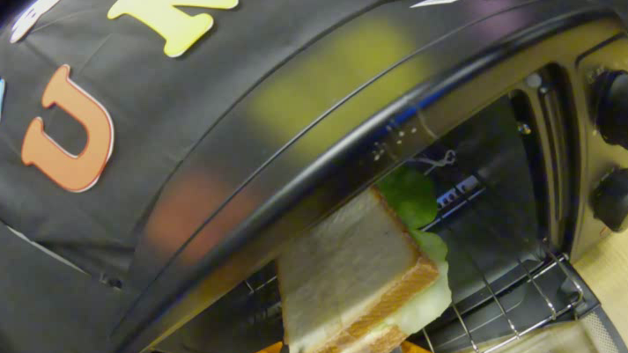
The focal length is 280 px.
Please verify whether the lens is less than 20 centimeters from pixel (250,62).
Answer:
Nope.
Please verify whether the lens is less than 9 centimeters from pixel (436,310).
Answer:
Nope.
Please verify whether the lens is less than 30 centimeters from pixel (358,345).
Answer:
Yep.
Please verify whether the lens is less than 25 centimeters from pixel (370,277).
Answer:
Yep.
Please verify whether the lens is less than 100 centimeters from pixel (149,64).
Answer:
Yep.
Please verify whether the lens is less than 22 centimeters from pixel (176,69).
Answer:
Nope.
